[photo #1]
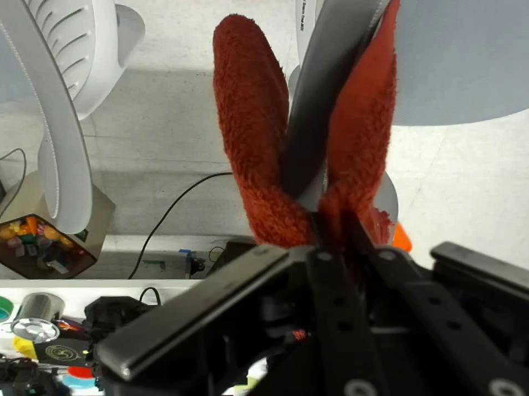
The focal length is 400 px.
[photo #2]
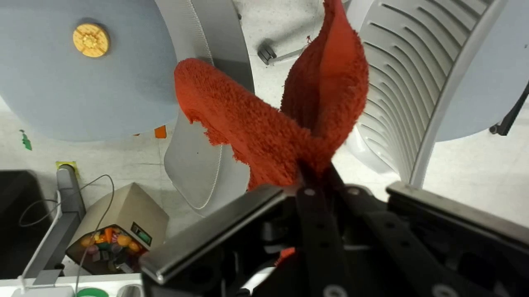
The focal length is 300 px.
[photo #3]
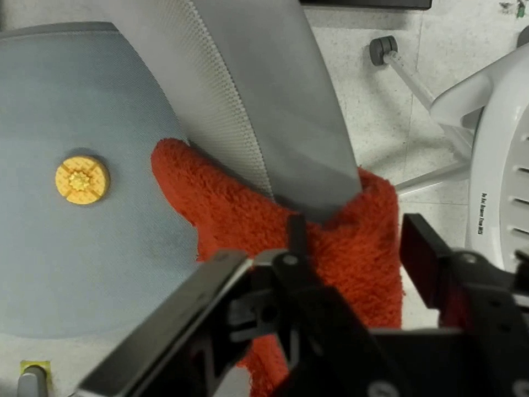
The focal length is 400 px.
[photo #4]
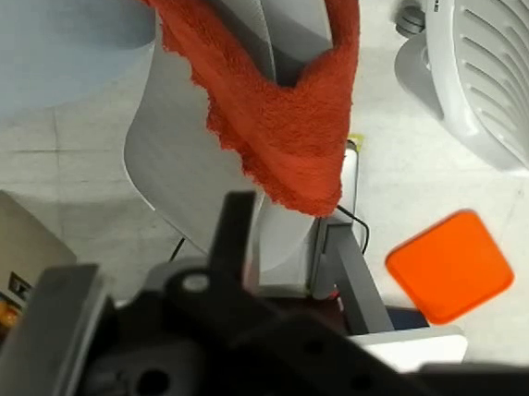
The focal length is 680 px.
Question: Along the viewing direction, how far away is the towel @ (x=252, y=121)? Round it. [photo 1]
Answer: 18 cm.

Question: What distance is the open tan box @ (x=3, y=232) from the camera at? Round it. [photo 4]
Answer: 150 cm.

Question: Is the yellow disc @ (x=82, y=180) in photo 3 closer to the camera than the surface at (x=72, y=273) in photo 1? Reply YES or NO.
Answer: YES.

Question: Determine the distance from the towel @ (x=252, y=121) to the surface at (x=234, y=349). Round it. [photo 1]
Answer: 11 cm.

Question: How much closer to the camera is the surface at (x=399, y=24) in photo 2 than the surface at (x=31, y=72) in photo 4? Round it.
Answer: 38 cm.

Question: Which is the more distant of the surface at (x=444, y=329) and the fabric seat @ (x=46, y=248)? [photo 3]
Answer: The fabric seat @ (x=46, y=248).

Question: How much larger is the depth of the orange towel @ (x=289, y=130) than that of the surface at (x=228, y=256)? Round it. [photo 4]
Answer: 38 cm.

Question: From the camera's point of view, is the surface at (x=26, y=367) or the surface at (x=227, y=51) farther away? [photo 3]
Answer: The surface at (x=26, y=367).

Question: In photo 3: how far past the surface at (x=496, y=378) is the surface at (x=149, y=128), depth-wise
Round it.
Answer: 55 cm.

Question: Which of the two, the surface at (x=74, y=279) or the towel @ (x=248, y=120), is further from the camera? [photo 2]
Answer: The surface at (x=74, y=279).

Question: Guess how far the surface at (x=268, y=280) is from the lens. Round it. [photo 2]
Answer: 8 cm.

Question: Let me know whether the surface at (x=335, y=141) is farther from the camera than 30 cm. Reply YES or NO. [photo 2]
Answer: NO.

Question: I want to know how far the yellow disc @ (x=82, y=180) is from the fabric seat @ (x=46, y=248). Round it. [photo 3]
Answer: 13 cm.

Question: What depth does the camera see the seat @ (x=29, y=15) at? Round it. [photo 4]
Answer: 86 cm.

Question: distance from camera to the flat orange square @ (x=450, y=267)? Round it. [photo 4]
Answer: 197 cm.

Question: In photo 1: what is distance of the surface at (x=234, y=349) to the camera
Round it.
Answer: 11 cm.

